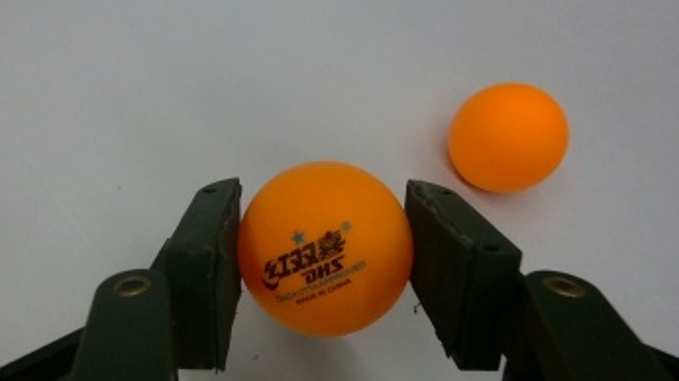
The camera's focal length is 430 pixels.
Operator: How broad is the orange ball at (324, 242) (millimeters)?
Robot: roughly 31 mm
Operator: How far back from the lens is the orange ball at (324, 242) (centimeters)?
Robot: Looks like 7.0 cm.
